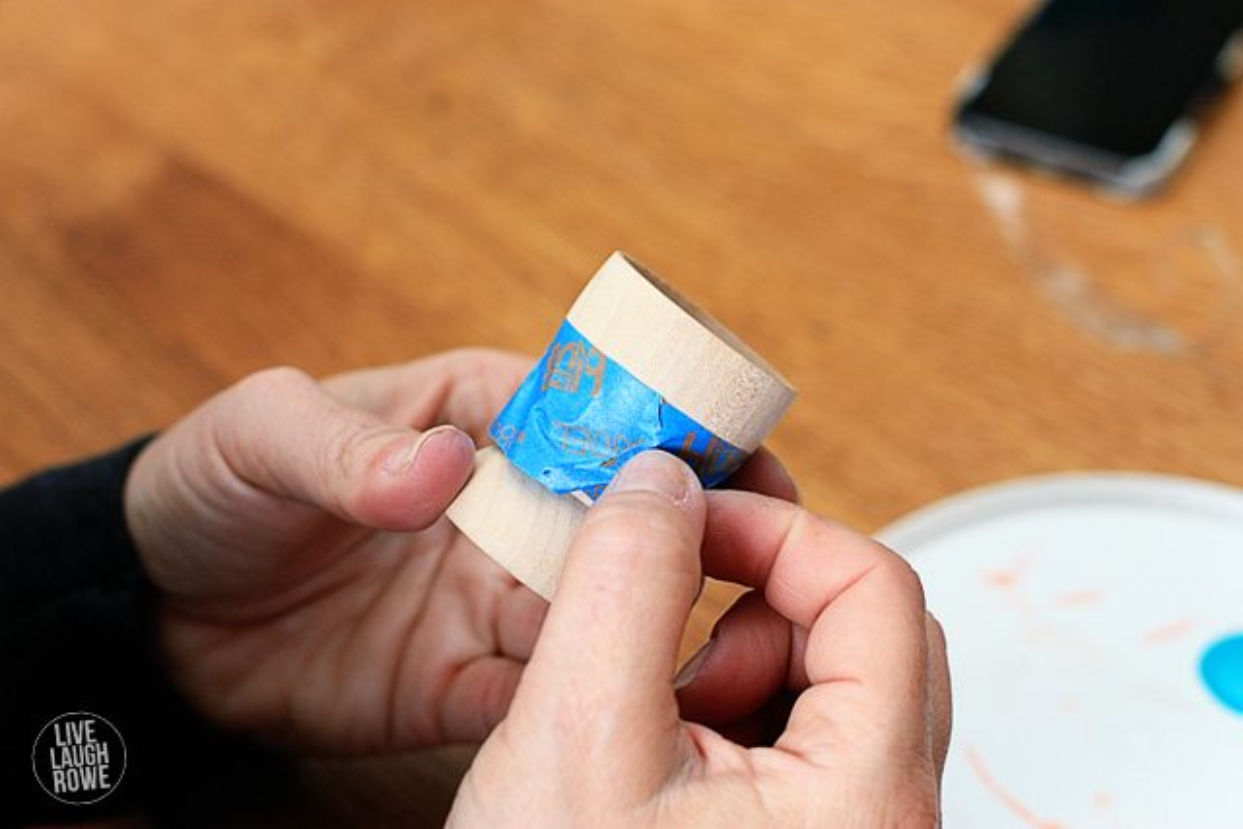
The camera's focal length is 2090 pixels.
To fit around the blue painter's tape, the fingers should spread 0.025 meters.
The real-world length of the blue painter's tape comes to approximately 0.045 meters.
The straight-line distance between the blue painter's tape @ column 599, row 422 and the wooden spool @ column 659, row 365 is 0.017 meters.
